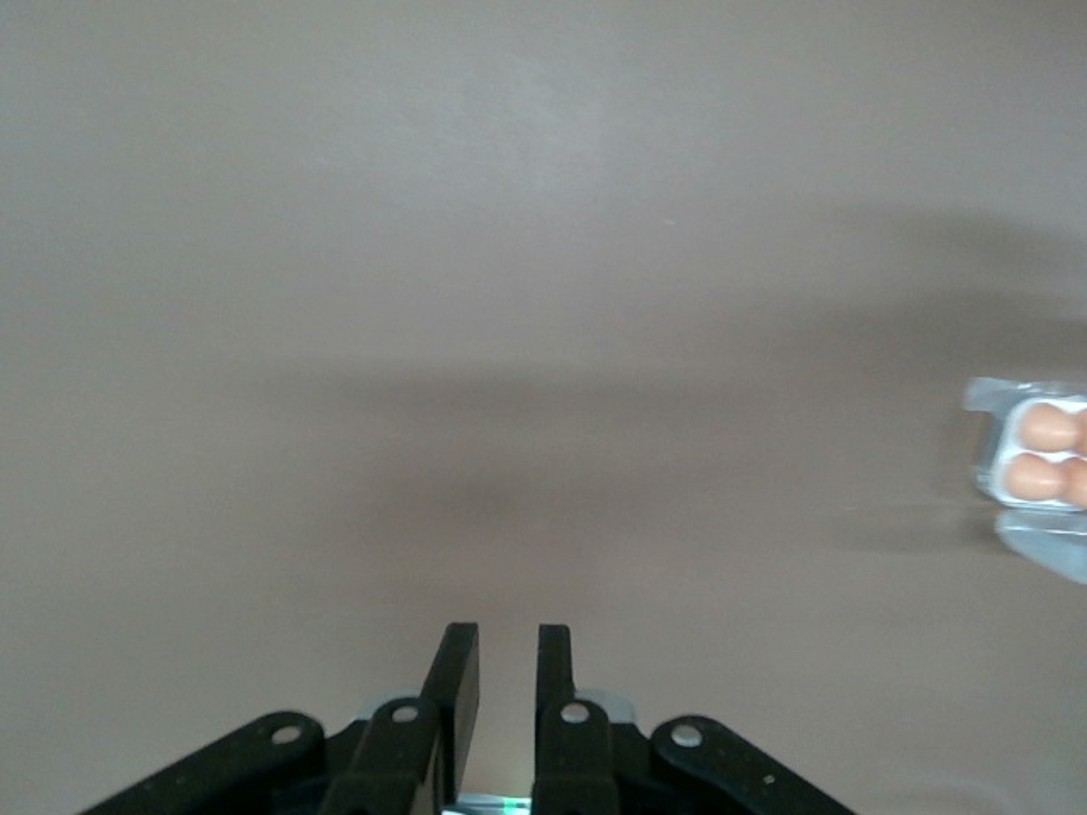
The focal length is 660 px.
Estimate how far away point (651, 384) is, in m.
0.57
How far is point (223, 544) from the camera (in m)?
0.59
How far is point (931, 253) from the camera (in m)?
0.55
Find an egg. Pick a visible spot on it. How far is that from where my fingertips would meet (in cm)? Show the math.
Where the fingertips would meet: pixel (507, 663), depth ≈ 16.4 cm
Egg: pixel (1047, 428), depth ≈ 54.9 cm
Forward = object depth - fingertip depth = 54.9 - 16.4 = 38.5 cm
Right of the fingertips ≈ 43.0 cm
Down from the fingertips ≈ -5.1 cm
Total distance = √(forward² + right² + down²) = √(38.5² + 43.0² + (-5.1)²) = 57.9 cm
